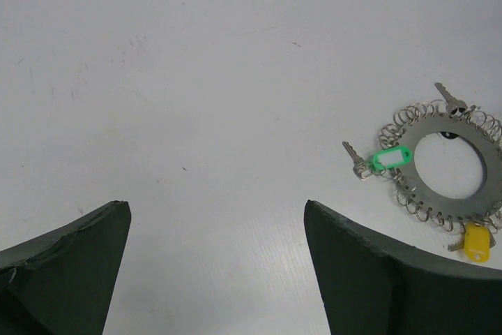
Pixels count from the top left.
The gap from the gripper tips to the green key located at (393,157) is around 29.7 cm.
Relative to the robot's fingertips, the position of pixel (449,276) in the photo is lower.
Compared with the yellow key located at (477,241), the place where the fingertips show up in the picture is higher.
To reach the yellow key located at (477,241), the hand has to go right.
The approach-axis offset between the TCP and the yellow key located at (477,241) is 6.8 cm.
